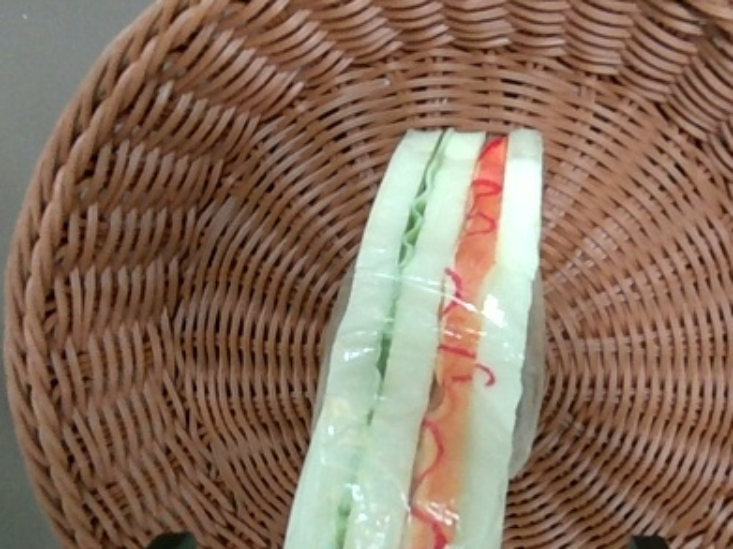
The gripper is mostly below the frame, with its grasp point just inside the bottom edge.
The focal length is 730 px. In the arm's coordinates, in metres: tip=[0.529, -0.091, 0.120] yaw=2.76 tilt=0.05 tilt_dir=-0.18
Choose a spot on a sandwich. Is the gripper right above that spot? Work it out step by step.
Sandwich: at (432, 398)
Going straight down, the gripper lands at: (417, 546)
Offset right in the picture ≈ 0.002 m
Offset up in the picture ≈ 0.029 m
Picture right, in the arm's axes = (cos(yaw), sin(yaw)) = (cos(2.76), sin(2.76)) = (-0.928, 0.372)
Picture up, in the arm's axes = (-sin(yaw), cos(yaw)) = (-0.372, -0.928)
Move = offset right × picture right + offset up × picture up = 0.002 × (-0.928, 0.372) + 0.029 × (-0.372, -0.928) = (-0.013, -0.026) m
New position = tip + move = (0.529, -0.091) + (-0.013, -0.026) = (0.516, -0.117) m
Distance to move = √((-0.013)² + (-0.026)²) = 0.029 m
Lined up (within 0.02 m)? 0.029 ≥ 0.02, so no
